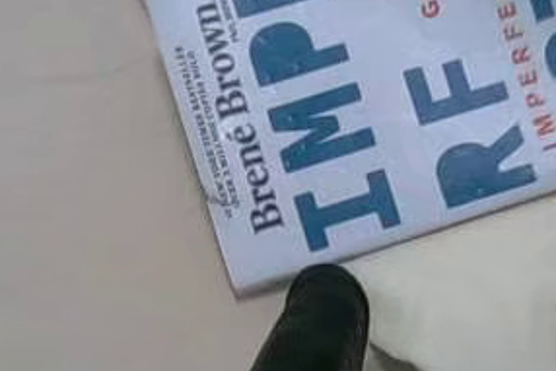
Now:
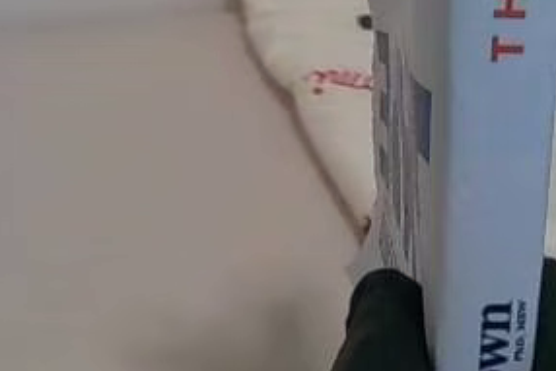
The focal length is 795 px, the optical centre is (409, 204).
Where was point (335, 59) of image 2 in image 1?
out of view
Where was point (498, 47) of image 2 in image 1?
moved
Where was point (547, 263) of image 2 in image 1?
on the gripper
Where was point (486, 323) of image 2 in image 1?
moved
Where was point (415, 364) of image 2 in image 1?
on the gripper
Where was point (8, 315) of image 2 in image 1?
out of view
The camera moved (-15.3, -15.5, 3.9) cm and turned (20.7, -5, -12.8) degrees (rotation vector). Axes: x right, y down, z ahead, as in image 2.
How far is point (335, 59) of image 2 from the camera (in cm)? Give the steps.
In image 1: out of view, so can't triangulate
Depth by eye ≈ 69.6 cm
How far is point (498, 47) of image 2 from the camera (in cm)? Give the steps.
In image 1: it moved, so can't triangulate
Depth by eye ≈ 6.9 cm
